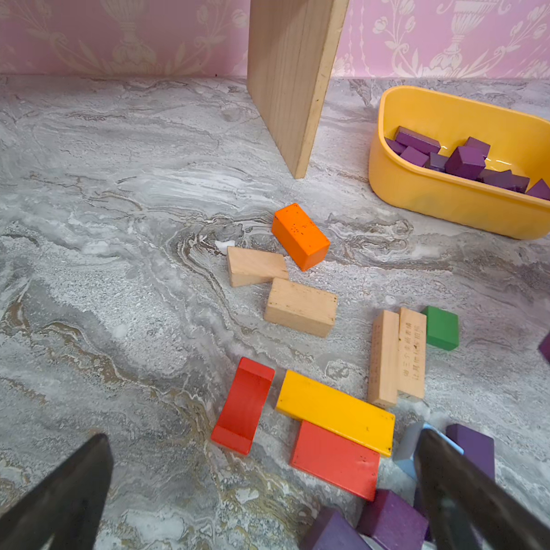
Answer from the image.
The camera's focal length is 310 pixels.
For the jaws to point directly at the purple brick at pixel (392, 522), the camera frame direction is down.
To reach the red arch block at pixel (233, 434), the hand has to go left.
Projected onto the approach axis, the distance from the fingertips to the purple brick at pixel (392, 522) comes to 1.7 inches.
